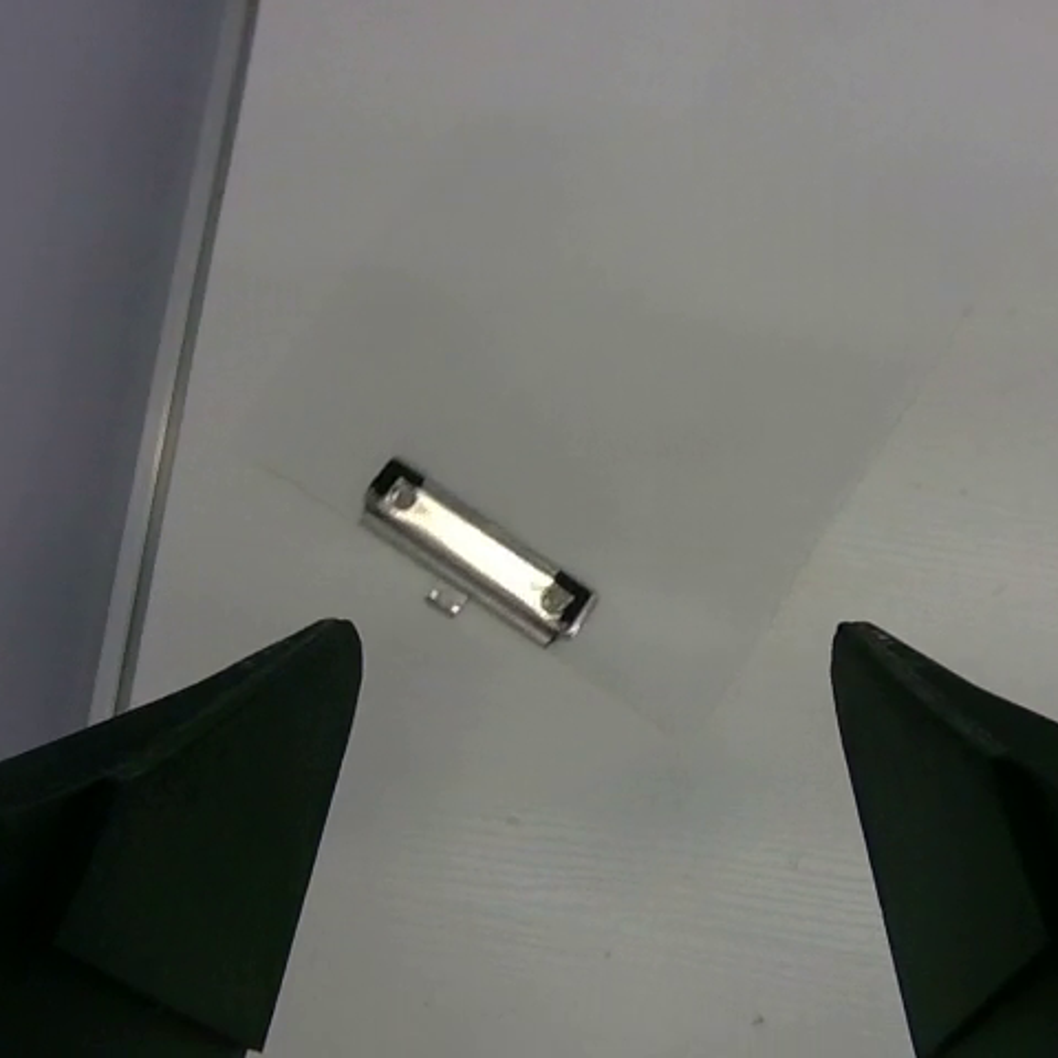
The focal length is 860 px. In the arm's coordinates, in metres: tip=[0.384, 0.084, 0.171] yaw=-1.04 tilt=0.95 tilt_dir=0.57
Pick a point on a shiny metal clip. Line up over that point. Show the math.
Shiny metal clip: pixel (413, 512)
Going straight down, the gripper lands at: (639, 611)
Error right in the image ≈ -0.090 m
Error up in the image ≈ 0.039 m
Image right, in the arm's axes = (cos(yaw), sin(yaw)) = (cos(-1.04), sin(-1.04)) = (0.506, -0.862)
Image up, in the arm's axes = (-sin(yaw), cos(yaw)) = (0.862, 0.506)
Move = error right · image right + error up · image up = -0.090 · (0.506, -0.862) + 0.039 · (0.862, 0.506) = (-0.012, 0.097) m
New position = tip + move = (0.384, 0.084) + (-0.012, 0.097) = (0.372, 0.181) m
Length of the move = √((-0.012)² + 0.097²) = 0.098 m
Already lined up (within 0.02 m)? 0.098 ≥ 0.02, so no
